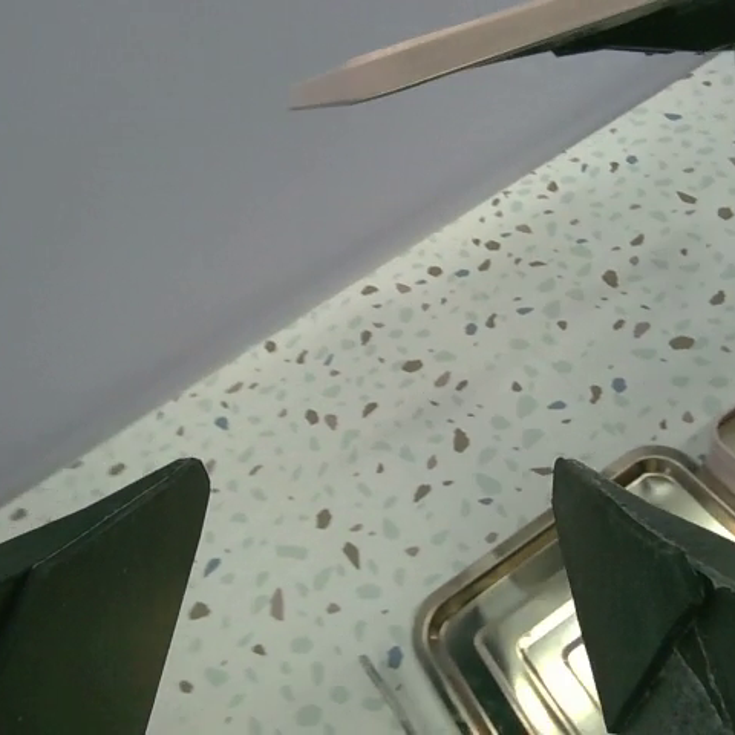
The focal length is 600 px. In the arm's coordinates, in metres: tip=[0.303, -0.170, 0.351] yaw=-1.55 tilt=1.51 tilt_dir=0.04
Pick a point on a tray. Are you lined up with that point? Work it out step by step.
Tray: pixel (496, 634)
Going straight down, the gripper lands at: (535, 700)
Offset right in the picture: about -0.022 m
Offset up in the picture: about 0.044 m
Picture right, in the arm's axes = (cos(yaw), sin(yaw)) = (cos(-1.55), sin(-1.55)) = (0.021, -1.000)
Picture up, in the arm's axes = (-sin(yaw), cos(yaw)) = (1.000, 0.021)
Move = offset right * picture right + offset up * picture up = -0.022 * (0.021, -1.000) + 0.044 * (1.000, 0.021) = (0.044, 0.023) m
Target = tip + move = (0.303, -0.170) + (0.044, 0.023) = (0.347, -0.147) m
Length of the move = sqrt(0.044^2 + 0.023^2) = 0.050 m
Lined up (within 0.02 m)? 0.050 >= 0.02, so no
